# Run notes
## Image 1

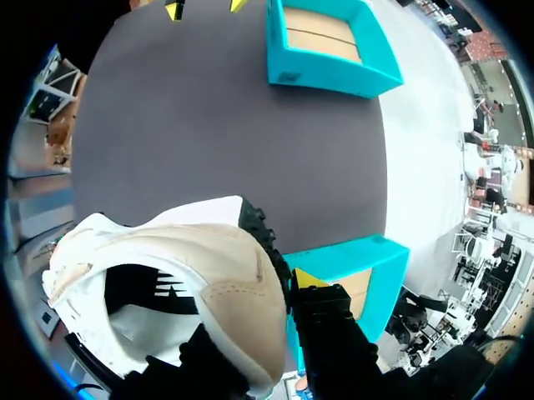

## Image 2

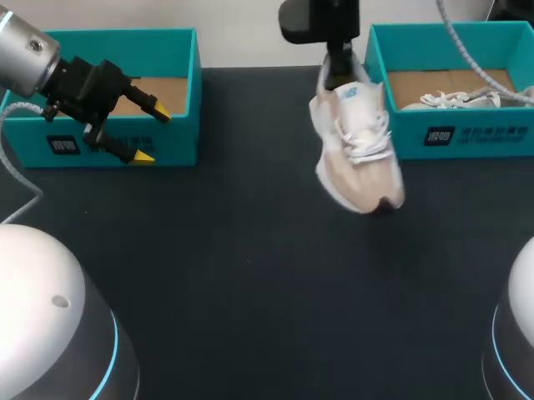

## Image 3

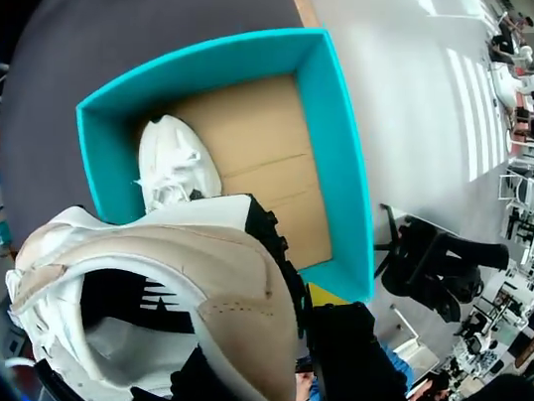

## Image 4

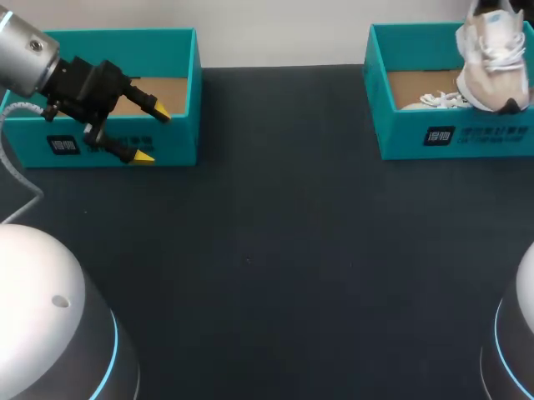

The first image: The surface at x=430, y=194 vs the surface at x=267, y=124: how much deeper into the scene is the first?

31.4 centimetres

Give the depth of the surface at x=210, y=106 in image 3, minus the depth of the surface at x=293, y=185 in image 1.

-9.4 centimetres

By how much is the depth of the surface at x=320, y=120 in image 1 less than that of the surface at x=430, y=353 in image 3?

61.4 centimetres

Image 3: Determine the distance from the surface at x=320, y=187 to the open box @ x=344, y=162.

11.1 centimetres

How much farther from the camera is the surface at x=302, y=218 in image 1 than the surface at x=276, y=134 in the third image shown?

8.8 centimetres

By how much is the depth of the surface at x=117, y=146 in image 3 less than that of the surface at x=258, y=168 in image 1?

12.6 centimetres

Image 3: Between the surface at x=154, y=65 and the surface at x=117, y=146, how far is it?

14.2 centimetres

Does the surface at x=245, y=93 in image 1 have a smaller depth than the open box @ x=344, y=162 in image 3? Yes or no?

no

